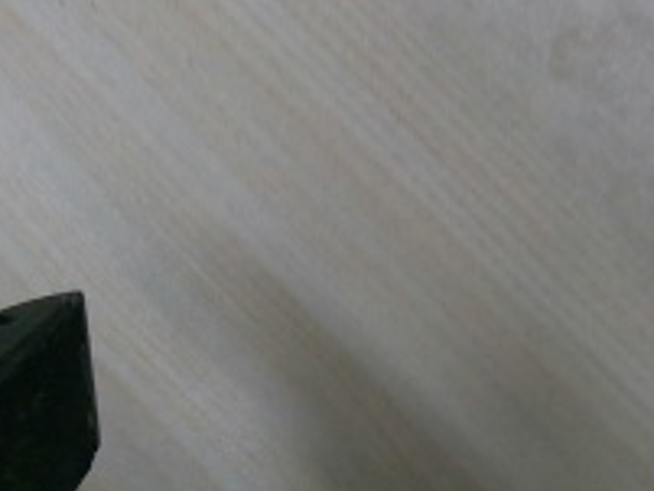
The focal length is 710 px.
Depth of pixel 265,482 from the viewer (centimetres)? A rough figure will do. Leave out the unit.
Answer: 13
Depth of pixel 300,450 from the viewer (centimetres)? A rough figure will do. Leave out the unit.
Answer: 13
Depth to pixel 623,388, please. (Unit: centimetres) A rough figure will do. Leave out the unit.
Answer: 13
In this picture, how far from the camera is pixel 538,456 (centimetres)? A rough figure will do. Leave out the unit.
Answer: 13
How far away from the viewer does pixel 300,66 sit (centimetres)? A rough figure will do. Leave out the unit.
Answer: 13
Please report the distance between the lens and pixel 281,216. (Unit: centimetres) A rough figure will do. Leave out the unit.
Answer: 13
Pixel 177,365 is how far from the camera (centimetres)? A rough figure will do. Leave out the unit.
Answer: 14
